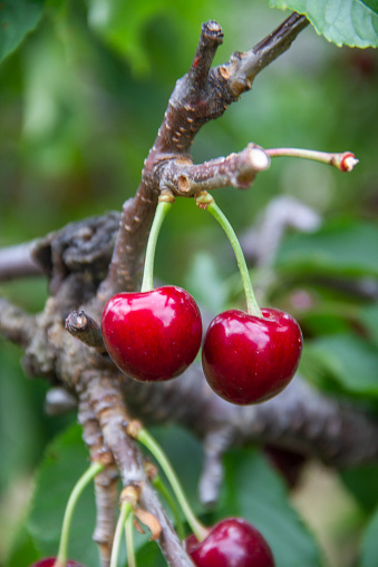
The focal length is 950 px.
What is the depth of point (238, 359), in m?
0.23
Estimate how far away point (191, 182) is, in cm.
22.1
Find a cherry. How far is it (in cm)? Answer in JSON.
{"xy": [152, 332], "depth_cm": 22.7}
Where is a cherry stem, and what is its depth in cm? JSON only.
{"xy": [236, 248], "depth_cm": 23.4}
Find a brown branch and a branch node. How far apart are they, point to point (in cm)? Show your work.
Brown branch: at (181, 135), depth ~ 23.8 cm
Branch node: at (85, 330), depth ~ 24.9 cm
Difference across the image ~ 5.6 cm
Depth difference = 24.9 - 23.8 = 1.1 cm
Straight-line distance = sqrt(difference across the image**2 + depth difference**2) = sqrt(5.6**2 + 1.1**2) = 5.7 cm
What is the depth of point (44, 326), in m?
0.30
